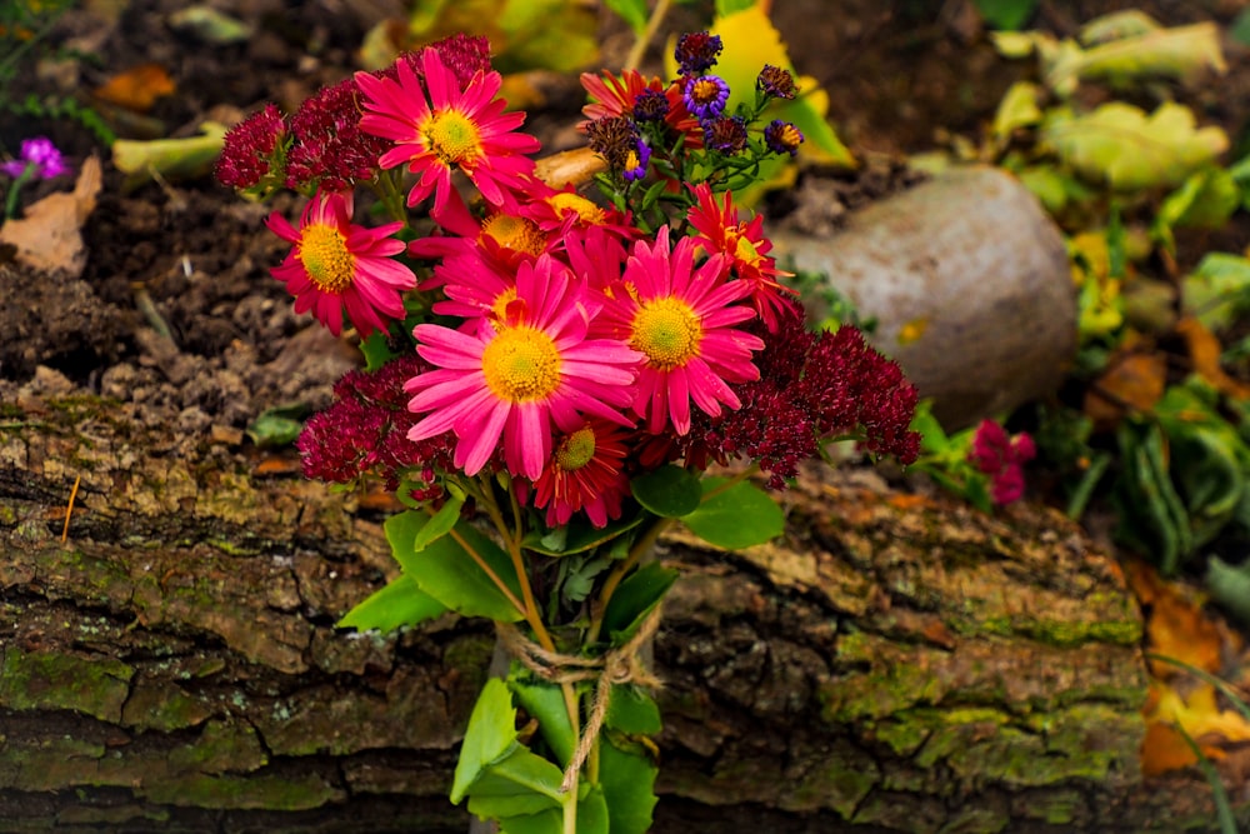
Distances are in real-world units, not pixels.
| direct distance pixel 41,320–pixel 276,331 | 4.0 inches. |
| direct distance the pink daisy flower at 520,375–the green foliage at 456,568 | 3.8 inches. |
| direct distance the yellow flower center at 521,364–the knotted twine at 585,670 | 4.7 inches. |
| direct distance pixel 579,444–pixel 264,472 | 7.6 inches. |
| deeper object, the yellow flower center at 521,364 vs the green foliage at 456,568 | The green foliage. |
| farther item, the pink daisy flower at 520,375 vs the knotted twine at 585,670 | The knotted twine. |
